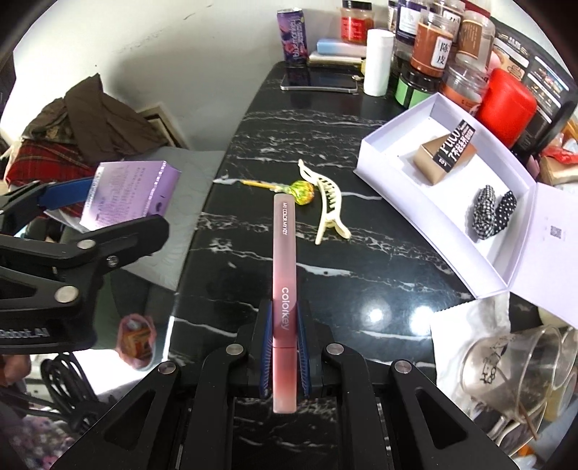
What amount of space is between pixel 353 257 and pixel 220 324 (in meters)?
0.157

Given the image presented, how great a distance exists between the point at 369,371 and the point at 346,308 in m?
0.149

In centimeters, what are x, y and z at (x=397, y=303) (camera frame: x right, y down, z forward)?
(11.6, 5.8, 20.3)

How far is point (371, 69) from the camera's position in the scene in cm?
26.5

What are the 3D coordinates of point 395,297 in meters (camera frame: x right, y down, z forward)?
(0.113, 0.052, 0.205)

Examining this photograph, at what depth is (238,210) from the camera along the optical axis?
0.865 feet

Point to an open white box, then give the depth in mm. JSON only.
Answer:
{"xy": [444, 174], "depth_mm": 211}

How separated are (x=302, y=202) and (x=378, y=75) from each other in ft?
0.925

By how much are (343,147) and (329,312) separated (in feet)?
0.705

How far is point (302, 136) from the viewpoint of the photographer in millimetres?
293

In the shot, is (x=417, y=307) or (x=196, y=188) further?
(x=196, y=188)

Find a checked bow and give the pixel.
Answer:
[493,212]

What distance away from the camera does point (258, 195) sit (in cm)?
26.7

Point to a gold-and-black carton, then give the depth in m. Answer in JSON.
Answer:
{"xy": [444, 156], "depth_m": 0.183}

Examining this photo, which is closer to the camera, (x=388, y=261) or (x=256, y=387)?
(x=256, y=387)

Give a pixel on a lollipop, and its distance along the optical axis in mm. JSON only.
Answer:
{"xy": [302, 191], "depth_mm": 234}

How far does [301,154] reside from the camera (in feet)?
0.921

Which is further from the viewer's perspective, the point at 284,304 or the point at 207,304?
the point at 207,304

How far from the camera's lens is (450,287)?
19.7cm

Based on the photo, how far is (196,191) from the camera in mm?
643

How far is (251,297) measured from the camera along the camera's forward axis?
0.226m
